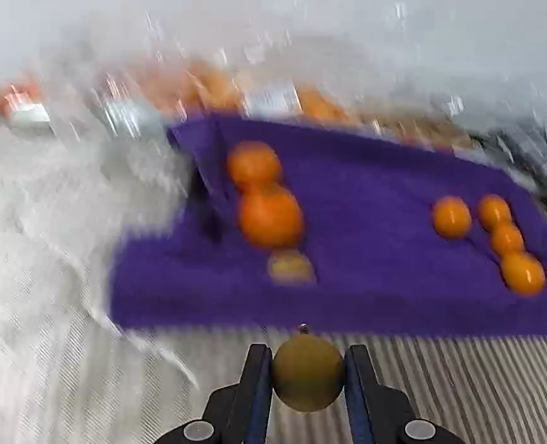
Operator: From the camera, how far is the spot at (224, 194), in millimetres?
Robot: Somewhere near 286 millimetres.
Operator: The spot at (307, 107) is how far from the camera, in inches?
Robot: Approximately 16.0 inches.
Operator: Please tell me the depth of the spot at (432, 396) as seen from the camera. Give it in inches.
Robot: Maybe 7.7 inches.
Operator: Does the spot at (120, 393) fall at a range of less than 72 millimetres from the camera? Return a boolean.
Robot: false
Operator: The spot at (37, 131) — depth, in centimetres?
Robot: It's 34.4 centimetres away.
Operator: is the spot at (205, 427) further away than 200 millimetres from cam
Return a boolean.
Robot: false
